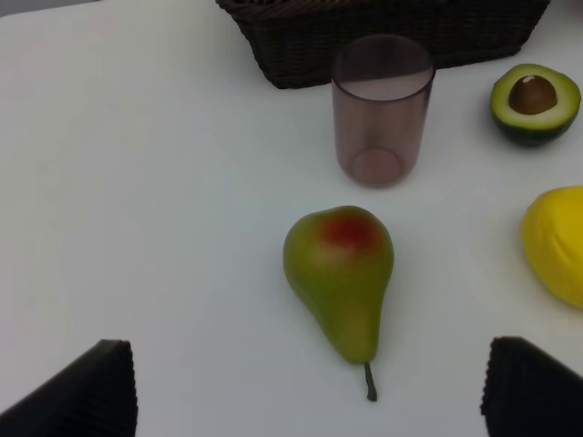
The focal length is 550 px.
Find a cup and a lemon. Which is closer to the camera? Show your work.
Cup: pixel (383, 73), depth ≈ 39.2 cm
Lemon: pixel (551, 231), depth ≈ 34.9 cm
Compare the depths: 34.9 < 39.2
Closer: lemon
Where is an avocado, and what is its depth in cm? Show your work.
Pixel: (535, 100)
Endpoints: (505, 73), (564, 132)
Size in pixels = √((564 - 505)² + (132 - 73)²) = 83 px
Real size ≈ 6.5 cm
Depth = focal length · real size / size in pixels = 550 · 6.5 / 83 = 43.1 cm
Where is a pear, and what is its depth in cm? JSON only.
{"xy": [339, 259], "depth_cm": 33.4}
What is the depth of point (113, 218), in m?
0.428
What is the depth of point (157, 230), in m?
0.420
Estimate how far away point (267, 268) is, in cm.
39.9
